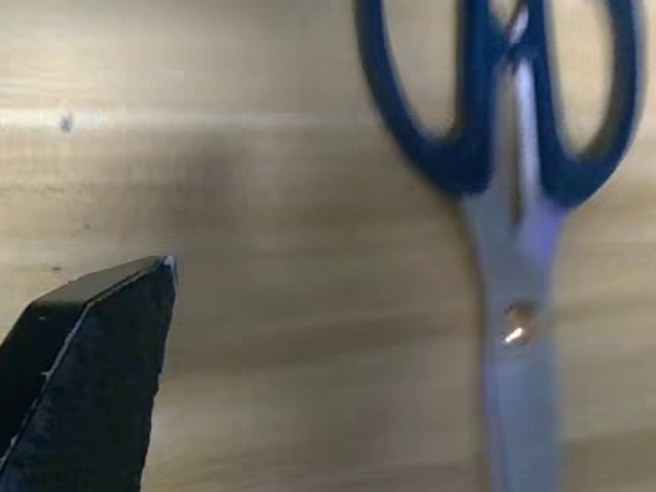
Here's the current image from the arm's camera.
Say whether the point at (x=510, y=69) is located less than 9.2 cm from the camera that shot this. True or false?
False
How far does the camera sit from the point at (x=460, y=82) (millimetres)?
Approximately 198 mm.
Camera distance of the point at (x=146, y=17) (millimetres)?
Maybe 175 mm.
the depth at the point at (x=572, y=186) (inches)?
Estimated at 7.8 in.
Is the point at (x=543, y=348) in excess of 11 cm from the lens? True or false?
True
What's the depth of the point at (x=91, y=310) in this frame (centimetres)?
Roughly 7.8 cm.
